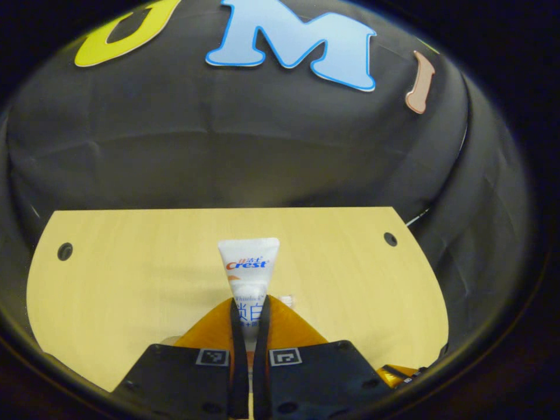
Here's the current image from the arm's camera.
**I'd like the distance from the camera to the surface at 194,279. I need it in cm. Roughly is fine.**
30 cm

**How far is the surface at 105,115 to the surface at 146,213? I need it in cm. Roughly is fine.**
33 cm

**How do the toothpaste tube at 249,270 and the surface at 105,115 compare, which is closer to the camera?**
the toothpaste tube at 249,270

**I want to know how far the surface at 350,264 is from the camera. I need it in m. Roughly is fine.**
0.41 m

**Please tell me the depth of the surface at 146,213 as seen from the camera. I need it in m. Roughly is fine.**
0.38 m

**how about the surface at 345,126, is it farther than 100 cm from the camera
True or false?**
false

